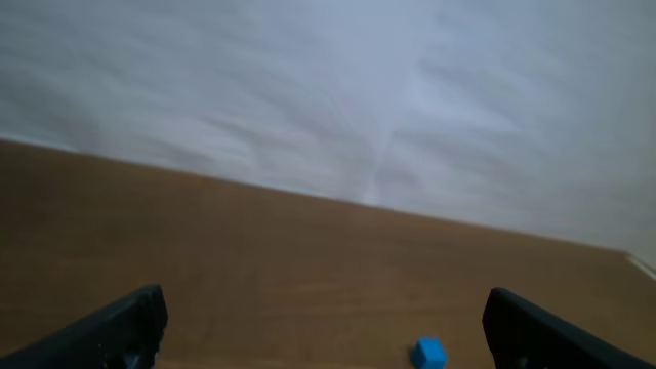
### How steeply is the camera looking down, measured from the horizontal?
24 degrees.

